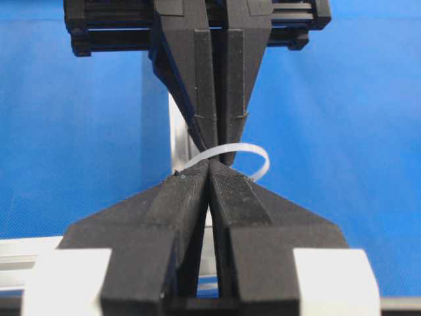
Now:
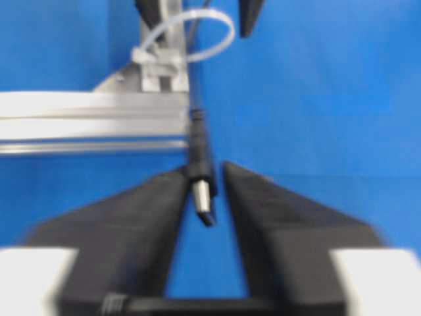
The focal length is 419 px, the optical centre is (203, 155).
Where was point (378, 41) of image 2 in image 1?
out of view
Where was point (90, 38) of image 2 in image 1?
[121, 170]
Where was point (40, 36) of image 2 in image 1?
[71, 171]
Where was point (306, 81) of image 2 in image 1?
[353, 202]
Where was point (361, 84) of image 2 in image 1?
[414, 201]
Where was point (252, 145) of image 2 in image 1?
hidden
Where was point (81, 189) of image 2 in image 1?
out of view
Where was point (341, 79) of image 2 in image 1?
[391, 198]
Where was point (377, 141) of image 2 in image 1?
out of view
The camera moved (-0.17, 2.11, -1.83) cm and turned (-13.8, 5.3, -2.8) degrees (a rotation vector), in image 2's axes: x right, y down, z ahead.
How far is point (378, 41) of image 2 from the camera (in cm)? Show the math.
Same point in image 1: out of view, so can't triangulate
Estimated depth: about 33.3 cm
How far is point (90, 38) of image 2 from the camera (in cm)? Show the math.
Same point in image 1: (121, 170)
Lens distortion: small
Corrected for the turn = (121, 170) rotated by (13.8, -5.3, 2.8) degrees = (79, 62)
Disparity in y = 62 - 38 = 24 px
Pixels from centre = 62 - 155 = -93 px
Depth = (focal length * move down - pixels from centre * move ahead) / disparity = (419 * 2.11 - (-93) * (-1.83)) / 24 = (884.09 - 170.19) / 24 = 713.9 / 24 = 29.7 cm
